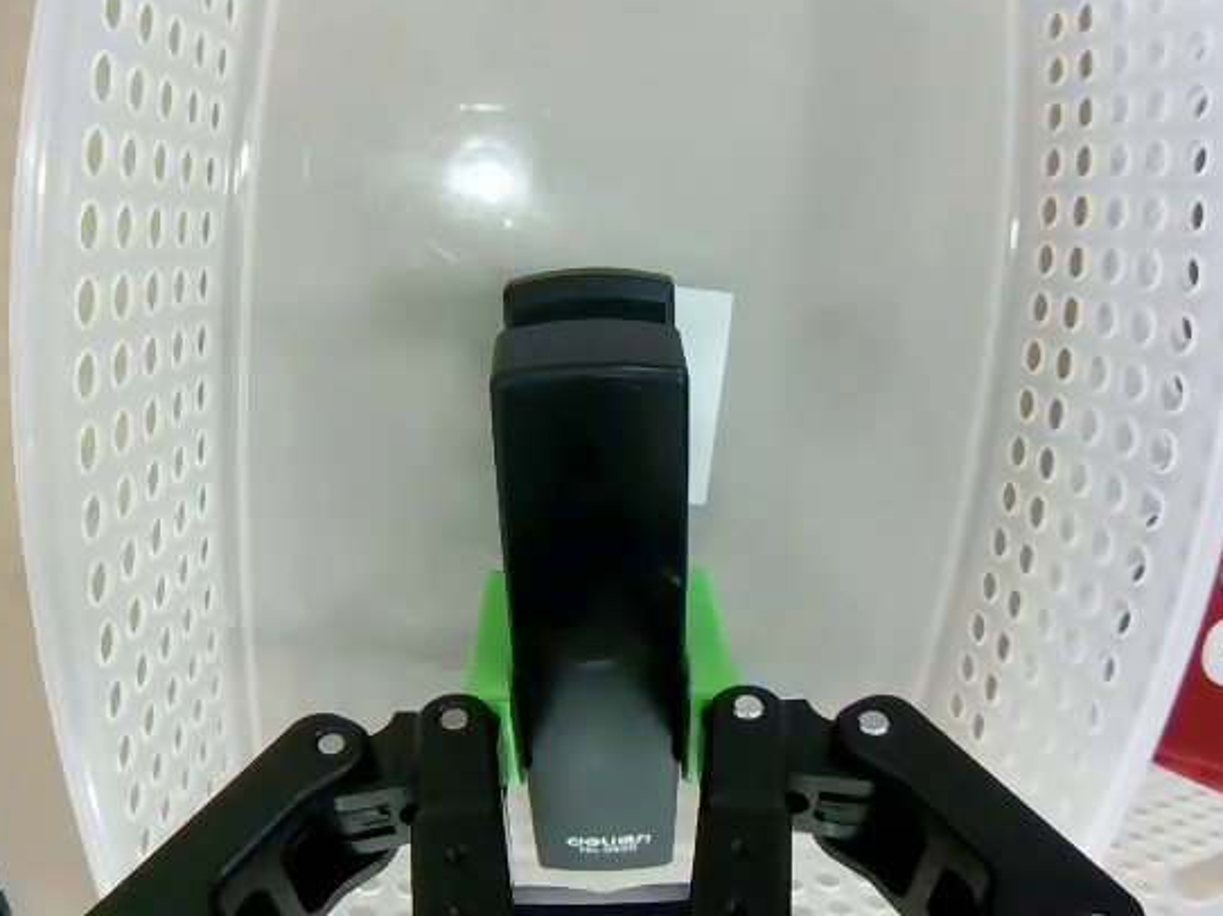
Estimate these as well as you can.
Prompt: To pick up the stapler, how wide is it across? No need to be exact.
Response: 25 mm.

Prompt: how far away is the stapler from the camera in this shot
No need to be exact.
Response: 107 mm.

